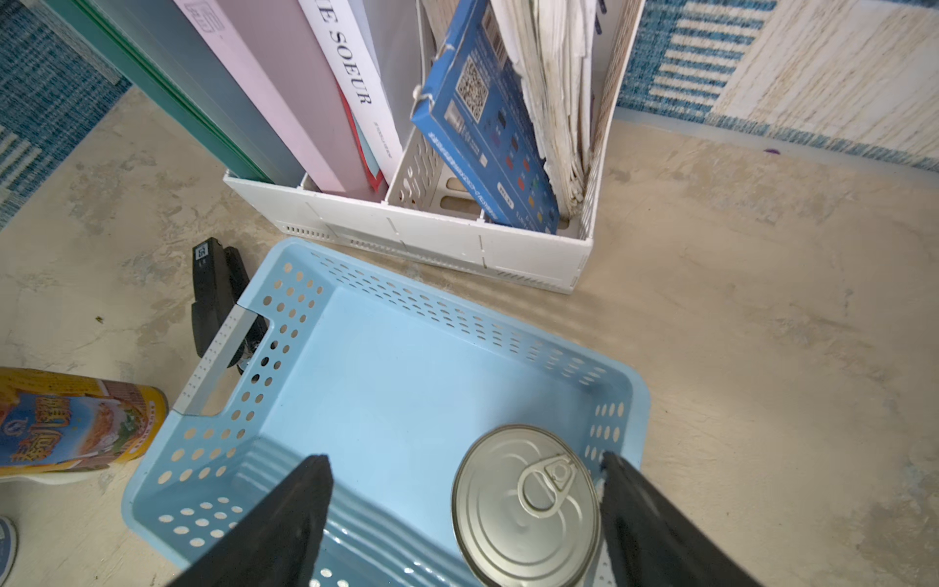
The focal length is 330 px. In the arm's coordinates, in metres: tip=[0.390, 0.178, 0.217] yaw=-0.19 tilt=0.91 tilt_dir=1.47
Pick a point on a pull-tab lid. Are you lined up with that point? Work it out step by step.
Pull-tab lid: pixel (526, 508)
Spot straight below the gripper: (484, 468)
Gap right in the picture ≈ 0.022 m
Gap up in the picture ≈ -0.017 m
Picture right, in the arm's axes = (cos(yaw), sin(yaw)) = (cos(-0.19), sin(-0.19)) = (0.982, -0.189)
Picture up, in the arm's axes = (-sin(yaw), cos(yaw)) = (0.189, 0.982)
Move = gap right × picture right + gap up × picture up = 0.022 × (0.982, -0.189) + (-0.017) × (0.189, 0.982) = (0.018, -0.021) m
New position = tip + move = (0.390, 0.178) + (0.018, -0.021) = (0.408, 0.157) m
Length of the move = √(0.018² + (-0.021)²) = 0.028 m
Lined up (within 0.02 m)? 0.028 ≥ 0.02, so no
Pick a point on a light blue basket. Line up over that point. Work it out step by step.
Light blue basket: pixel (386, 372)
Spot straight below the gripper: (484, 468)
Gap right in the picture ≈ -0.097 m
Gap up in the picture ≈ 0.072 m
Picture right, in the arm's axes = (cos(yaw), sin(yaw)) = (cos(-0.19), sin(-0.19)) = (0.982, -0.189)
Picture up, in the arm's axes = (-sin(yaw), cos(yaw)) = (0.189, 0.982)
Move = gap right × picture right + gap up × picture up = -0.097 × (0.982, -0.189) + 0.072 × (0.189, 0.982) = (-0.082, 0.089) m
New position = tip + move = (0.390, 0.178) + (-0.082, 0.089) = (0.308, 0.267) m
Length of the move = √((-0.082)² + 0.089²) = 0.121 m
Already lined up (within 0.02 m)? 0.121 ≥ 0.02, so no
